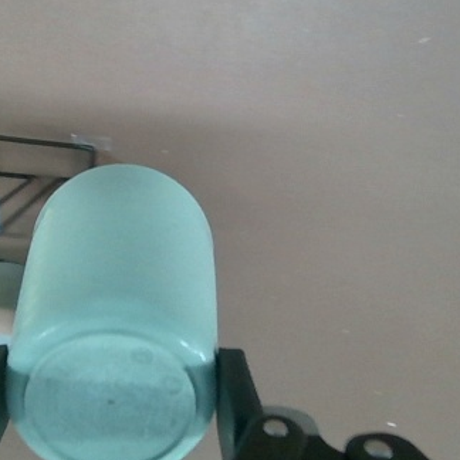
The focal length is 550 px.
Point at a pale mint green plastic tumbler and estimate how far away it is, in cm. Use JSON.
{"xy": [112, 347], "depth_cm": 13.1}
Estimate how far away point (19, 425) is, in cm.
14.1
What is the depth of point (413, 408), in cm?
47.2
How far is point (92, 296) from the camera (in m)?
0.137
